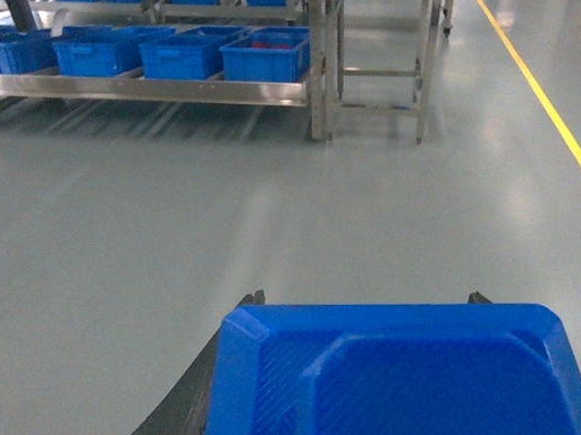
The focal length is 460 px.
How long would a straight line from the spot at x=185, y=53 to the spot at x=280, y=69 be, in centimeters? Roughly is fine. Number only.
46
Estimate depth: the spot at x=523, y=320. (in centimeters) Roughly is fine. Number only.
6
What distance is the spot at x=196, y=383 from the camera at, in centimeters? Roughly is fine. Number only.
7
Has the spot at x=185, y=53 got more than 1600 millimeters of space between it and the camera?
Yes
